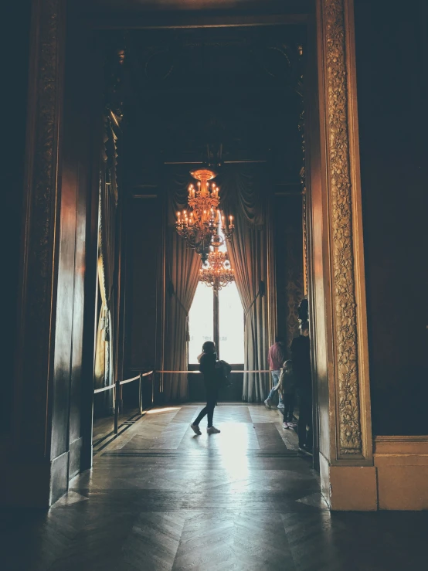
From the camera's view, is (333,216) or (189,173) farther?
(189,173)

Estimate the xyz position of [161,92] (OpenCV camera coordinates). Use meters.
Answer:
(-0.98, -3.58, 7.91)

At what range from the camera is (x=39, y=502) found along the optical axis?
10.2 feet

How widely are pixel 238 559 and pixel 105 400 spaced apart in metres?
5.67

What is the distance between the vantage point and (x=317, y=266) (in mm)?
3619

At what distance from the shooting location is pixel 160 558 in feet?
7.61

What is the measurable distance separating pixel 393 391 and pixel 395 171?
1691 millimetres

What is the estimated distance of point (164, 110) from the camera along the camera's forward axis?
851 centimetres

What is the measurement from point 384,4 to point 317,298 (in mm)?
2452

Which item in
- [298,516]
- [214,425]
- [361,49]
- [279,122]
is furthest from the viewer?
[279,122]

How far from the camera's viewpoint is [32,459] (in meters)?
3.18

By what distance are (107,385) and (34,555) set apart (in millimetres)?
5104

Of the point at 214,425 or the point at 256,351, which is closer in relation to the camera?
the point at 214,425

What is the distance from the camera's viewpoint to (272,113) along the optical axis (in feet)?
28.2

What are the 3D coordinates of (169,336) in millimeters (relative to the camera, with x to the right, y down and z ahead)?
(-957, 1099, 9203)

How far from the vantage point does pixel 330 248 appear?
3277 millimetres

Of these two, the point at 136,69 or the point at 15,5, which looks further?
the point at 136,69

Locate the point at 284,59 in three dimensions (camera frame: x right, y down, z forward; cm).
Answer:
(108, -345, 652)

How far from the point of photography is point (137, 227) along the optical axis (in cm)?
940

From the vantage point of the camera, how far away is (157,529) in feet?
8.82

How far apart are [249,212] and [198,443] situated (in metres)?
5.34

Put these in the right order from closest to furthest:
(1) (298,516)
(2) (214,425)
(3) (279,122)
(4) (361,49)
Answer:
(1) (298,516)
(4) (361,49)
(2) (214,425)
(3) (279,122)

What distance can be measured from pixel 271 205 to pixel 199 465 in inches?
246
